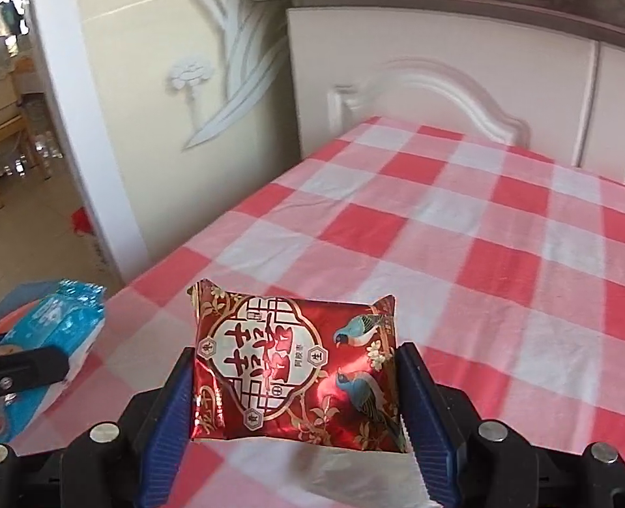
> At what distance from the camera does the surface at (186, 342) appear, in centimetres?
Approximately 24 cm.
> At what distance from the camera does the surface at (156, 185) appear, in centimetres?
Approximately 53 cm.
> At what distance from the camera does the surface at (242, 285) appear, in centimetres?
Approximately 27 cm.
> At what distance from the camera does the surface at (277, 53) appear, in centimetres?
Approximately 60 cm.
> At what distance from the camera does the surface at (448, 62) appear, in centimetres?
Approximately 40 cm.
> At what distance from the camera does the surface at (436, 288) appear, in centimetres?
Approximately 25 cm.
